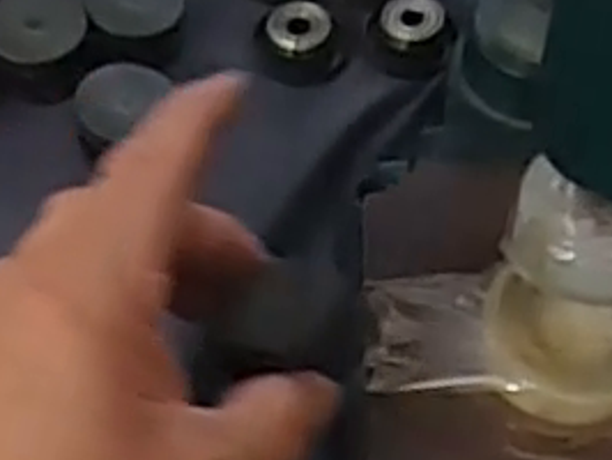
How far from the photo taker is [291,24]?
0.465 m

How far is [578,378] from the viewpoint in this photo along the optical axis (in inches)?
13.74

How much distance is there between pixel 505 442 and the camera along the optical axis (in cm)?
34.8

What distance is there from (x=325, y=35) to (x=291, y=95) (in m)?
0.023

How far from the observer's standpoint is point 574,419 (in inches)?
13.95

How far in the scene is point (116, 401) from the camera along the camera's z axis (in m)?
0.272

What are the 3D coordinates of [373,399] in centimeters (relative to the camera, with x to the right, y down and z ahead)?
(1.8, 4.5, 35.8)

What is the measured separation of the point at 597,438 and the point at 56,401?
15.3 centimetres

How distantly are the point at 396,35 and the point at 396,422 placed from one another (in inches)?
6.48

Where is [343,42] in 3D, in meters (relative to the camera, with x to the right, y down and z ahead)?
(0.013, -0.064, 0.474)

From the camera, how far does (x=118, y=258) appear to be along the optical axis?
0.927 ft

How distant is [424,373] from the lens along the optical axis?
0.358 metres

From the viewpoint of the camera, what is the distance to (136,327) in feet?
0.917

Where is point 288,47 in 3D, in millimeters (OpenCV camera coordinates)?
(-6, -62, 465)

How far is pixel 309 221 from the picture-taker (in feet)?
1.385

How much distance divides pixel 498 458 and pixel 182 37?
202 mm

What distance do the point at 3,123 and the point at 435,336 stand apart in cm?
17.4

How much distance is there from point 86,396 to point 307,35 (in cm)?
22.4
